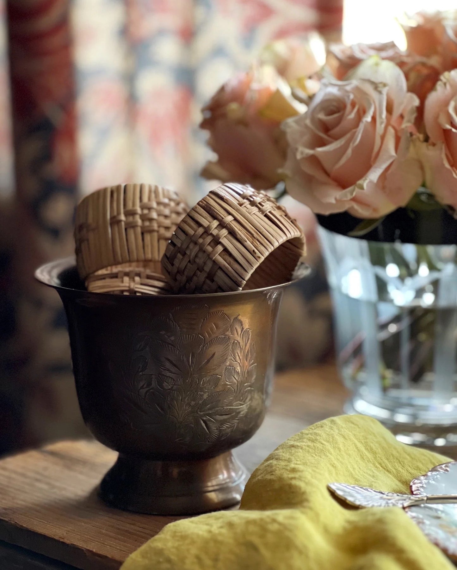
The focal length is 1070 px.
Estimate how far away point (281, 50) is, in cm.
58.4
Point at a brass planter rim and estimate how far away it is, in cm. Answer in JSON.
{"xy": [68, 262], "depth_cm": 51.2}
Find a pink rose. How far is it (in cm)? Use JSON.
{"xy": [355, 144], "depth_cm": 48.1}
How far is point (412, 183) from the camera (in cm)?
49.5
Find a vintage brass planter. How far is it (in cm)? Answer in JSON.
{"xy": [170, 388], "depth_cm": 44.7}
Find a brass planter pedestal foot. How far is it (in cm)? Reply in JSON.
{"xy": [173, 486], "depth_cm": 47.1}
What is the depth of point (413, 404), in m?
0.579
